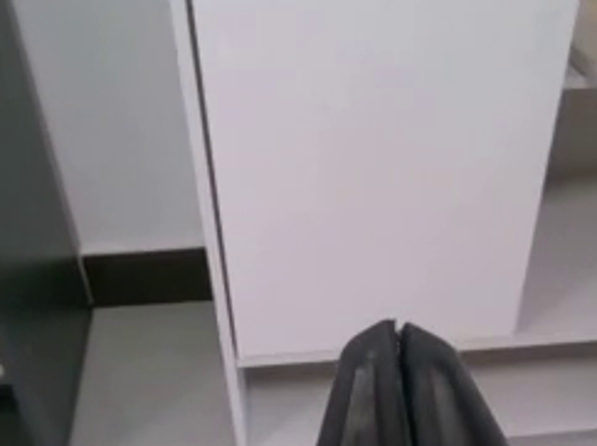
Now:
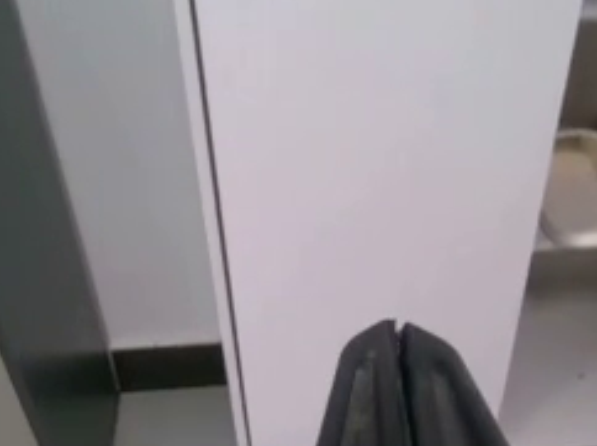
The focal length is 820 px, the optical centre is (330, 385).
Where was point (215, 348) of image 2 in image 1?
[199, 253]
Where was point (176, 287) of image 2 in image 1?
[155, 188]
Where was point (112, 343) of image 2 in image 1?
[83, 248]
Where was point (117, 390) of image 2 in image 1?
[89, 304]
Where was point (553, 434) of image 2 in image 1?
[583, 326]
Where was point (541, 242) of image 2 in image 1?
[572, 80]
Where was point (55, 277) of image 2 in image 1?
[8, 140]
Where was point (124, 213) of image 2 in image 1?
[91, 85]
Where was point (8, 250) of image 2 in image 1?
out of view
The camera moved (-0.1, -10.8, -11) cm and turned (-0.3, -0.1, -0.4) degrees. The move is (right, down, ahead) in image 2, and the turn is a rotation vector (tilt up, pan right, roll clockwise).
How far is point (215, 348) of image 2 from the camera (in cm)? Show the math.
Match in image 1: (199, 253)
Lens distortion: small
With the camera's turn undone = (199, 253) rotated by (0.3, 0.1, 0.4) degrees = (201, 248)
Parallax in y = 248 - 348 = -100 px
Pixels from centre = 248 - 385 = -137 px
Depth = (focal length · move down - pixels from centre · move ahead) / parallax = (820 · (-10.8) - (-137) · (-11)) / (-100) = (-8856 - 1507) / (-100) = -10363 / (-100) = 103.6 cm
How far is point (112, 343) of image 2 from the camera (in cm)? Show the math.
Match in image 1: (83, 248)
Lens distortion: small
With the camera's turn undone = (83, 248) rotated by (0.3, 0.1, 0.4) degrees = (85, 242)
Parallax in y = 242 - 343 = -101 px
Pixels from centre = 242 - 385 = -143 px
Depth = (focal length · move down - pixels from centre · move ahead) / parallax = (820 · (-10.8) - (-143) · (-11)) / (-101) = (-8856 - 1573) / (-101) = -10429 / (-101) = 103.3 cm
